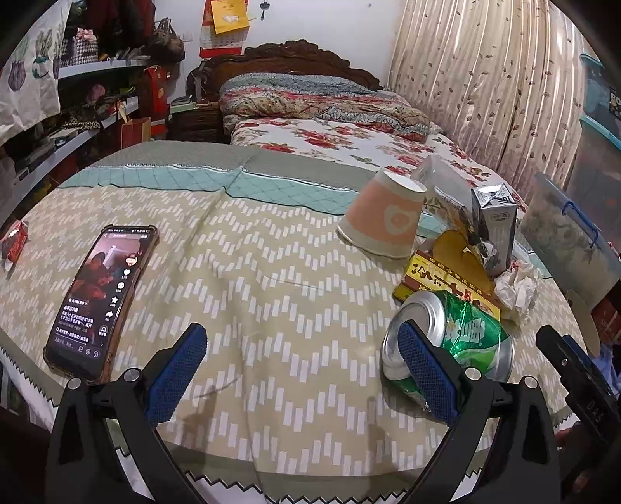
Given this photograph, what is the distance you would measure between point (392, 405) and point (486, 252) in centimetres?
18.8

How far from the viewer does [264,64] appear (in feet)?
4.950

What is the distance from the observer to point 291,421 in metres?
0.123

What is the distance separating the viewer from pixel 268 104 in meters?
1.058

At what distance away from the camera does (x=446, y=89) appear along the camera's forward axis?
1.188m

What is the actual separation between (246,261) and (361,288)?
0.349ft

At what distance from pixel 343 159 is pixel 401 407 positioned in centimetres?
71.5

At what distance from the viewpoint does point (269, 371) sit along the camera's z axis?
145mm

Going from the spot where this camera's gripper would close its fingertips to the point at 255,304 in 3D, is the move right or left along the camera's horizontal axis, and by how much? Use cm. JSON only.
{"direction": "left", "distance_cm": 3.7}

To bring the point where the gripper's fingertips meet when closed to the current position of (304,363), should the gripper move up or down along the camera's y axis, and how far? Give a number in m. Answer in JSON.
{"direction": "down", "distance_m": 0.036}

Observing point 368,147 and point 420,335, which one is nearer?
point 420,335

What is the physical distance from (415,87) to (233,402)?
234.5 centimetres

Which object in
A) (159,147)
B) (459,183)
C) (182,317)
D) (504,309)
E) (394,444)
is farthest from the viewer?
(159,147)

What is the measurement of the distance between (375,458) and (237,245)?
21.3 centimetres

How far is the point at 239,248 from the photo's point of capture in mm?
219

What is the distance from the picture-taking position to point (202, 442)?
0.101 metres

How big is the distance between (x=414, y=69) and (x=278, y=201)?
2227 millimetres

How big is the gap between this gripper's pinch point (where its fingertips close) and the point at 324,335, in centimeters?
4.9

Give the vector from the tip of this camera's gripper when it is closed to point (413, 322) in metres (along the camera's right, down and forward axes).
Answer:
(0.052, -0.005, -0.029)

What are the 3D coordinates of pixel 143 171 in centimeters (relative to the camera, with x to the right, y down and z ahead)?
(-27.5, -15.3, 31.7)

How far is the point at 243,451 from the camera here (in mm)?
103

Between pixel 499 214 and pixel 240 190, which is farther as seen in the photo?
pixel 240 190

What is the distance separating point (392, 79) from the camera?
1.726 meters

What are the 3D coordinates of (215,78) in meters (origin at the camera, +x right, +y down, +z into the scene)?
(-0.754, -1.546, 1.462)

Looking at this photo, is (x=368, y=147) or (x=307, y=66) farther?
(x=307, y=66)

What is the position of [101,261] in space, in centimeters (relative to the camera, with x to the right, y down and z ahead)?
(-19.0, 0.1, 16.3)

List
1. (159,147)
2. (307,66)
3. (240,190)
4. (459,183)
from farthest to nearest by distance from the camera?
(307,66) → (159,147) → (240,190) → (459,183)
